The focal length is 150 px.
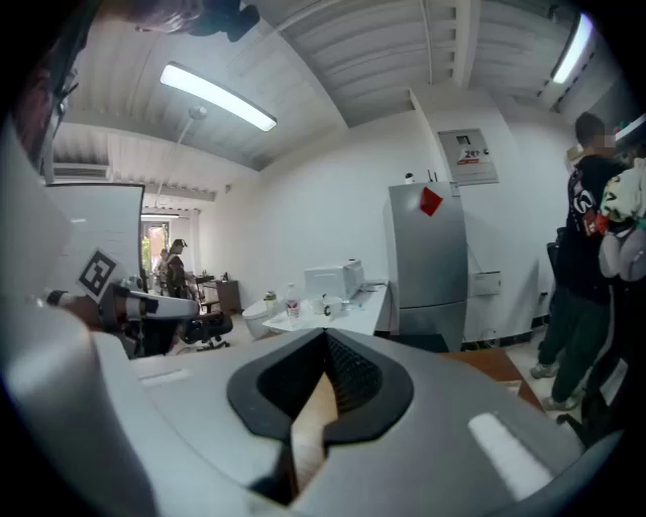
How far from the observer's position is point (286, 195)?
2127 millimetres

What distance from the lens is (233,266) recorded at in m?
2.814

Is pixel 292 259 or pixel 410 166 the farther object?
pixel 292 259

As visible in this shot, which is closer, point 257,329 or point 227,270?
point 257,329

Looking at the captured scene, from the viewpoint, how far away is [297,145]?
201.4 centimetres

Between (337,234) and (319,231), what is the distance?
252 mm

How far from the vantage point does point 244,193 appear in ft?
8.500

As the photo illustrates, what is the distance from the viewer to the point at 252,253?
2527 mm

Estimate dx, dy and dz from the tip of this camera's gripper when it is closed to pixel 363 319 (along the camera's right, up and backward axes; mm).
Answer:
(209, -274, -624)

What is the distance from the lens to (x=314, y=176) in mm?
1900

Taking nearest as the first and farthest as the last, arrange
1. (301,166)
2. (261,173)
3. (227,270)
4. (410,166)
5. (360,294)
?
(360,294), (410,166), (301,166), (261,173), (227,270)

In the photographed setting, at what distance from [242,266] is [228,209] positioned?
128.4 cm

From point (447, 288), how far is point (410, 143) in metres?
1.536

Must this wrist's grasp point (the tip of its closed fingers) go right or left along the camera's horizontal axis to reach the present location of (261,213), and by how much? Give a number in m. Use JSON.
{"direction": "left", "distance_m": 1.024}

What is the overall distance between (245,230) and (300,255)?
1296mm

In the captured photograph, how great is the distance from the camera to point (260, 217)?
239.2cm

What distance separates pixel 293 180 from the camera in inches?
81.22

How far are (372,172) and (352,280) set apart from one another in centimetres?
127.3

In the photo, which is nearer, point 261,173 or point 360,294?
point 360,294

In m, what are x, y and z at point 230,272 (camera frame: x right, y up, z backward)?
(-1.952, -0.350, -2.885)

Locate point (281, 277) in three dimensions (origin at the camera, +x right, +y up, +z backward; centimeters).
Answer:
(-65.7, -33.2, -226.0)

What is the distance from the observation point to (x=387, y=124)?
1423 mm

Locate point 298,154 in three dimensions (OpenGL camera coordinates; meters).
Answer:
(-0.386, 1.491, -2.013)

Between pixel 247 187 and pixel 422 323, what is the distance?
3.206 m

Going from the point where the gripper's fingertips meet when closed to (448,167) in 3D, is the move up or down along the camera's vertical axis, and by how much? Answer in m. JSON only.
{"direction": "up", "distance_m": 0.870}

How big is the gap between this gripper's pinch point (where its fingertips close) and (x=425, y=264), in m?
1.053

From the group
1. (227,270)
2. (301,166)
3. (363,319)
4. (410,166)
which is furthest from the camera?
(227,270)
